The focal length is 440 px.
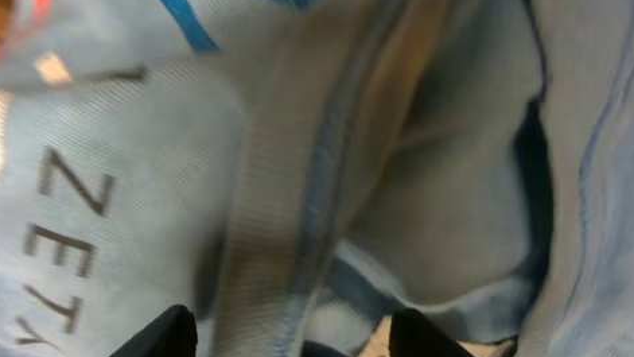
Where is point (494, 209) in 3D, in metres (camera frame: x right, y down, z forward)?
(0.038, 0.007, 0.097)

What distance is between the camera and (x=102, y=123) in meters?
0.084

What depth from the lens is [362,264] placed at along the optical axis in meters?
0.104

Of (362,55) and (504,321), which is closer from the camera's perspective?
(362,55)

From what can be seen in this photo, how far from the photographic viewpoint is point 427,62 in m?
0.087

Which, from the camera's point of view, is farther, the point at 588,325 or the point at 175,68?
the point at 588,325

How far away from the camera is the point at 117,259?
9.2 cm

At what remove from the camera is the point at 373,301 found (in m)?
0.109

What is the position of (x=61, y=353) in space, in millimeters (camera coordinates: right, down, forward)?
(-63, 43, 104)

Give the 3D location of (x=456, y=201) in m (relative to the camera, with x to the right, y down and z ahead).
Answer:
(0.030, 0.005, 0.096)

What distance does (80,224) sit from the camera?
3.54 inches

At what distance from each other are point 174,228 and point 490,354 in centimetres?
8.3

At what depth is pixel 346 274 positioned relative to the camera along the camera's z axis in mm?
106

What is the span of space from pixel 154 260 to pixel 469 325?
2.97 inches

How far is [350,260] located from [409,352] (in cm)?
2.7

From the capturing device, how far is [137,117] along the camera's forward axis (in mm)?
84

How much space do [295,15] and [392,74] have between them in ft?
0.075

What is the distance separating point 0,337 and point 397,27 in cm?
11.6

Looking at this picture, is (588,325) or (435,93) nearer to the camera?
(435,93)

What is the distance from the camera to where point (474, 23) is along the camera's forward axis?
0.084 m

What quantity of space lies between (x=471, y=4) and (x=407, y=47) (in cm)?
1.5
